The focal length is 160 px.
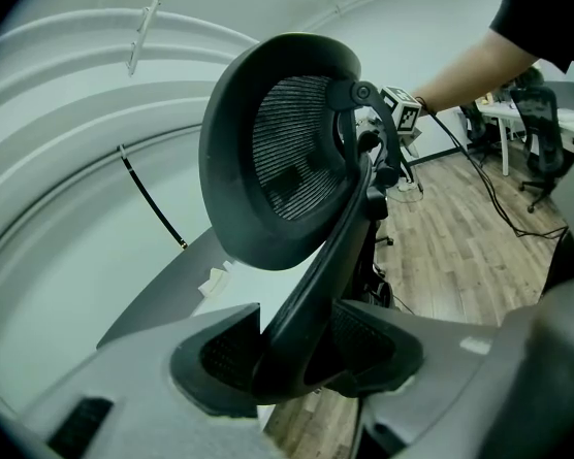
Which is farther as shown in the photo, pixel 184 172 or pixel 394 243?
pixel 394 243

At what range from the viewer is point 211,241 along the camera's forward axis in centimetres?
79.3

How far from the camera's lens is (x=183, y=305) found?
25.68 inches

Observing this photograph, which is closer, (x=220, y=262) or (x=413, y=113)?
(x=413, y=113)

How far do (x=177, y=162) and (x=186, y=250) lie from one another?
0.69 m

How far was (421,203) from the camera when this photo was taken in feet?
4.89

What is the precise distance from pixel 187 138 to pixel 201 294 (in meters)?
1.15

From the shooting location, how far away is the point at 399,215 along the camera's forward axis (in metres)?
1.56

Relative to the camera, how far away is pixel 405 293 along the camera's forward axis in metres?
0.90

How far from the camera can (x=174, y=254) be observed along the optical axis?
0.84 meters

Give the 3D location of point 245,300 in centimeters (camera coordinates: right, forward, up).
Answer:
(-16.5, 57.3, -28.1)

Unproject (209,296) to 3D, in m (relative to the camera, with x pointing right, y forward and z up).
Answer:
(-0.389, 0.696, -0.334)

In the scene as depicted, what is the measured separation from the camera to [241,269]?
78.6 cm

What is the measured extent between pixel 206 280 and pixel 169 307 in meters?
0.23

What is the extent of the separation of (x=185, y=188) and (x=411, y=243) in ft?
6.24

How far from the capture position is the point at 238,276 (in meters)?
0.74

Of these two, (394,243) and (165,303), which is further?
(394,243)
